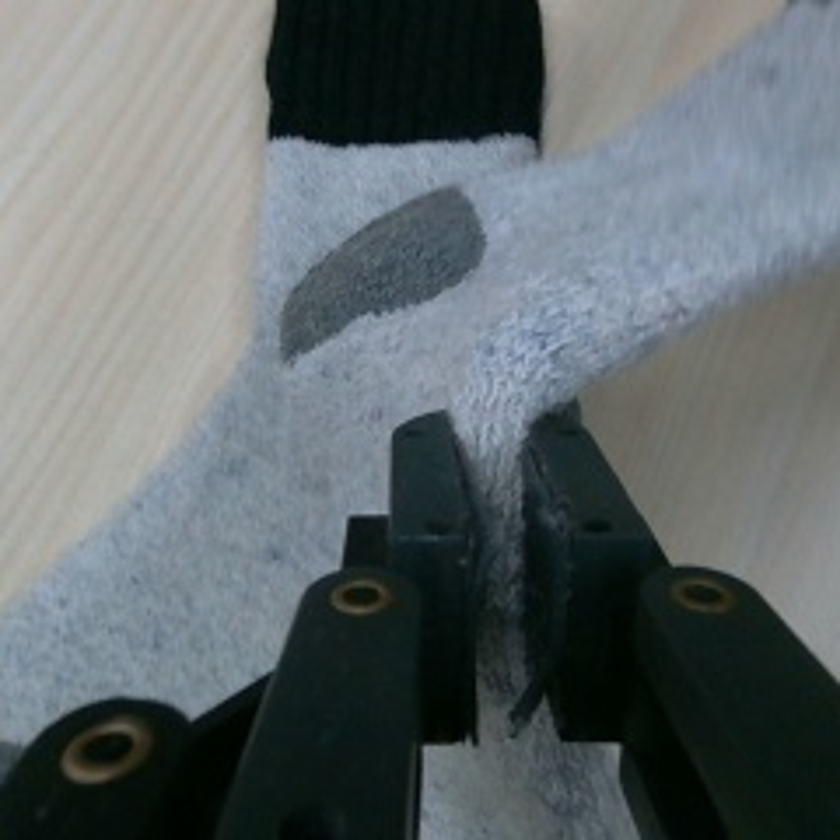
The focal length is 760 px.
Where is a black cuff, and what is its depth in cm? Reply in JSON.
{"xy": [411, 68], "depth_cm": 24.3}
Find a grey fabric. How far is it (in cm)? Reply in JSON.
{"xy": [659, 246], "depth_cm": 9.1}
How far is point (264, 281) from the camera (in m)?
0.23
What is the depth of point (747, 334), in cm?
22.6
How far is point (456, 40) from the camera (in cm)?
24.6
